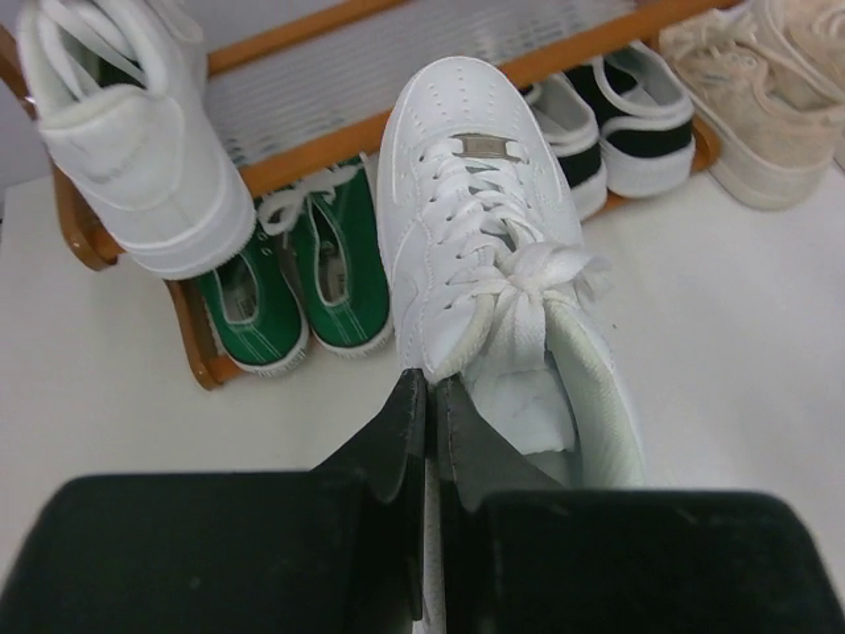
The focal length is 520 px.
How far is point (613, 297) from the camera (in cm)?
43.7
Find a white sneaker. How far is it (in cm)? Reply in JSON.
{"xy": [806, 32], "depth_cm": 47.4}
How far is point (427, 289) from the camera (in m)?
0.17
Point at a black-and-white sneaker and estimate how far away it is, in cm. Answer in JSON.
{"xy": [641, 105], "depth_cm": 40.6}
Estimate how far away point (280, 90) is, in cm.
41.5
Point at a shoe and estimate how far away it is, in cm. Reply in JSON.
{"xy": [112, 66], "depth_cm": 26.9}
